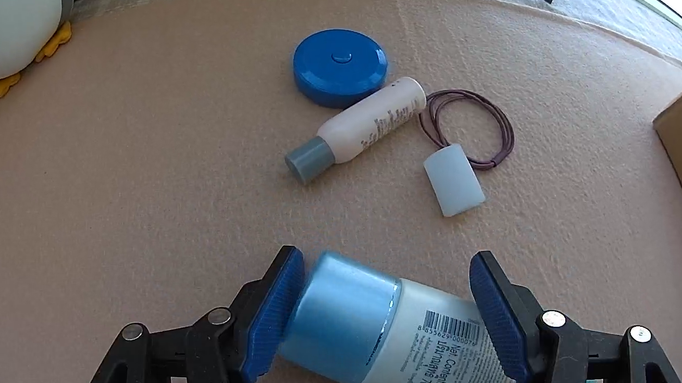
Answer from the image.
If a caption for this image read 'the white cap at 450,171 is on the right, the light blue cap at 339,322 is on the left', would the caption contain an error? no
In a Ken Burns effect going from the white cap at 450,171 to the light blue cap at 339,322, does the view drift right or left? left
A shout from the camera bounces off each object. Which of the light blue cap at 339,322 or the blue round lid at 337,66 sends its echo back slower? the blue round lid
